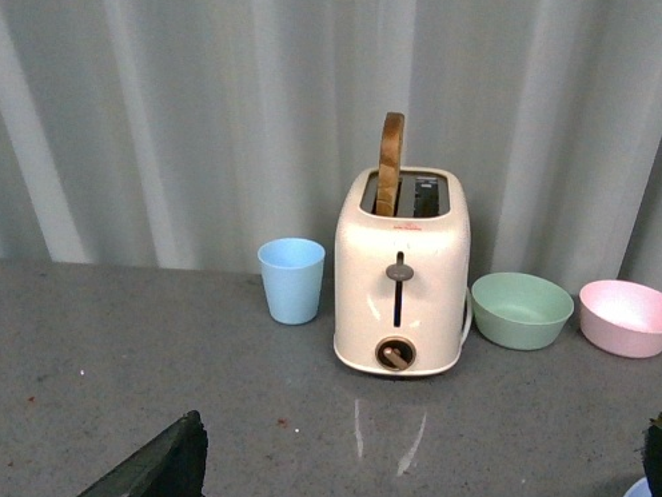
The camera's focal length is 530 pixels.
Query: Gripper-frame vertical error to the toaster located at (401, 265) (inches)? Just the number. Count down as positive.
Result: 5
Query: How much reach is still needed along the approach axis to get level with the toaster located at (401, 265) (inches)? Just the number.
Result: 14
